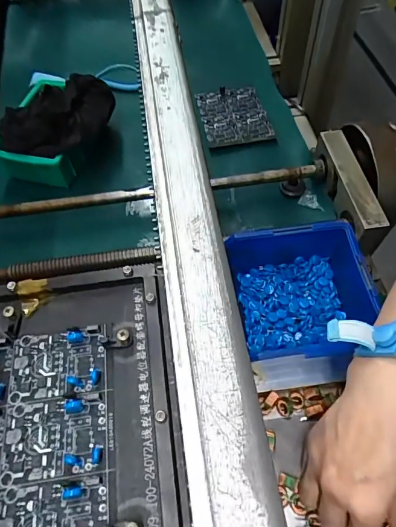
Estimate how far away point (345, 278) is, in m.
0.32
